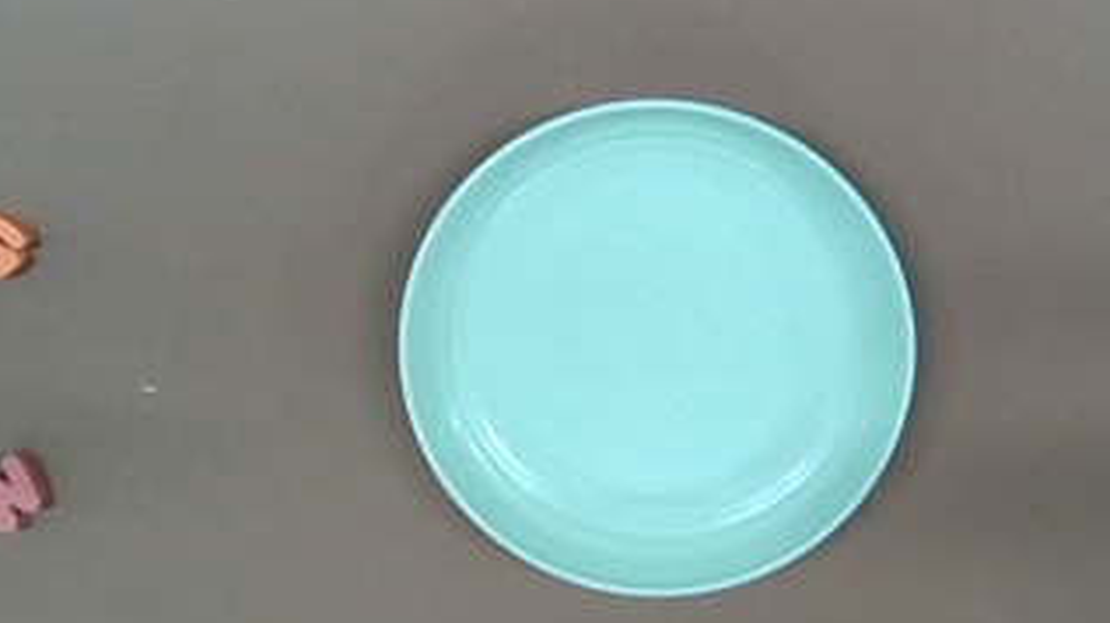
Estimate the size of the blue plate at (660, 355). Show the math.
True size: about 19.8 cm
Edge pixels: (400, 348), (912, 348)
Size in the image = 912 - 400 = 512 px
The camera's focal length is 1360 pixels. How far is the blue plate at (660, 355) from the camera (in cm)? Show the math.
Distance from the camera = focal length * true size / size in the image = 1360 * 19.8 / 512 = 52.6 cm
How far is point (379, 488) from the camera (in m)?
0.56
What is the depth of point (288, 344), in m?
0.55
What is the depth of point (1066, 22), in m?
0.52
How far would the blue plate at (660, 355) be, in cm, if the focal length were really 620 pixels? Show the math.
Distance from the camera = focal length * true size / size in the image = 620 * 19.8 / 512 = 24.0 cm
